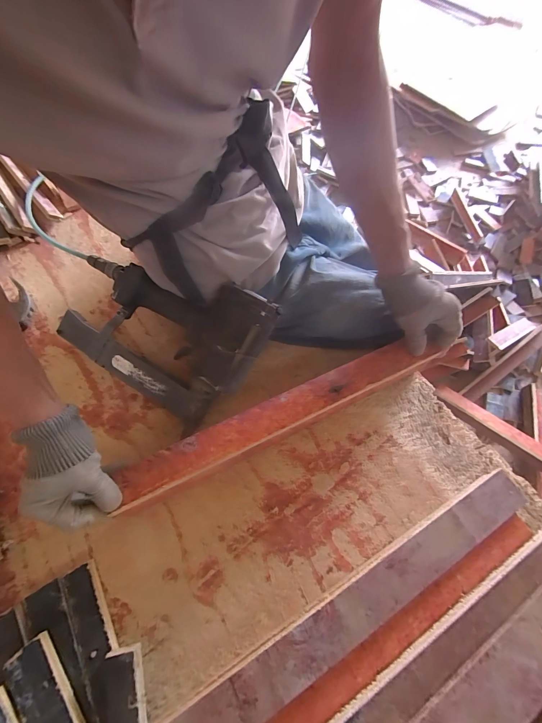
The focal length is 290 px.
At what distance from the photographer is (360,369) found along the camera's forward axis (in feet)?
1.415

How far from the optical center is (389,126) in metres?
0.327

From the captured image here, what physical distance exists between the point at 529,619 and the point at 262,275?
52.7cm

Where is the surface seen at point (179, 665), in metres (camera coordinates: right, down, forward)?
(-0.104, 0.346, 0.325)

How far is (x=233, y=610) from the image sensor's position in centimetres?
34.7

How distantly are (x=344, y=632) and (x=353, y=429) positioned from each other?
24.0 centimetres

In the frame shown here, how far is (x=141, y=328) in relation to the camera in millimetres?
527

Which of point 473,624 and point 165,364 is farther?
point 165,364

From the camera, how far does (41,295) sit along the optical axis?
1.807 ft

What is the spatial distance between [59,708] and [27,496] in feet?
0.734

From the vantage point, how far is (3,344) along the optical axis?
287 mm

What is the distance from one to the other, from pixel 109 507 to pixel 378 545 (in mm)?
344

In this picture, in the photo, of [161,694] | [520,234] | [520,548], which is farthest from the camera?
[520,234]

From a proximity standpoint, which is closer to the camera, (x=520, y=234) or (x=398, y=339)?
(x=398, y=339)

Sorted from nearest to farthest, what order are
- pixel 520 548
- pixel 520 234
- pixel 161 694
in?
pixel 161 694 < pixel 520 548 < pixel 520 234

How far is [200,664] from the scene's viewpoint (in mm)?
324

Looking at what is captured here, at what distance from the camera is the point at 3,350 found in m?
0.286

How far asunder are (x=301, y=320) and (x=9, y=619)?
1.722ft

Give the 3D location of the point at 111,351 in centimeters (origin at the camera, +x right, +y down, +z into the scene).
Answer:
(-25.7, -1.5, 45.7)

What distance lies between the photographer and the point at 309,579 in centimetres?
36.3

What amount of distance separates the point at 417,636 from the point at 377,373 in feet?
1.034

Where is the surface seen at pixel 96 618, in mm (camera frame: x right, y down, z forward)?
(-204, 302, 334)

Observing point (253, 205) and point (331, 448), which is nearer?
point (253, 205)
